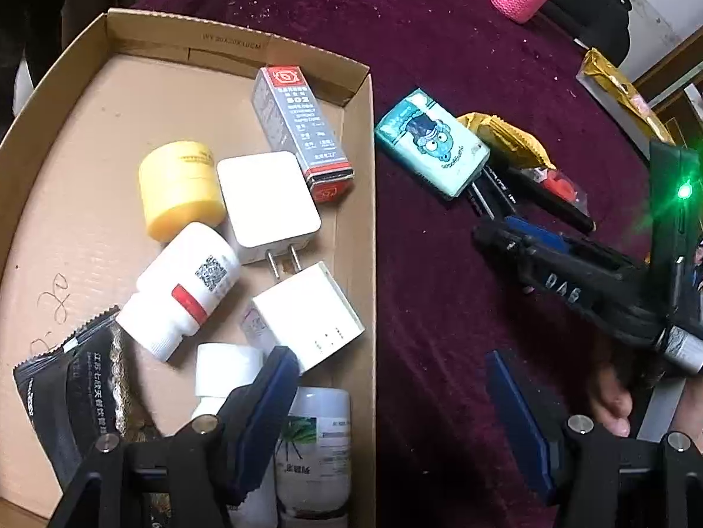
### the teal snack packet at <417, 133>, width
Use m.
About 0.08 m, judging by the image.

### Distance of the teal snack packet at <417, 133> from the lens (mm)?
245 mm or so.

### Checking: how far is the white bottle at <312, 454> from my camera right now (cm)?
Roughly 12 cm from the viewpoint.

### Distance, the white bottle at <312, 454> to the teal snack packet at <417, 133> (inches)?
Estimated: 8 in.

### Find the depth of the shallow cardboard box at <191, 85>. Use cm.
Approximately 20 cm.

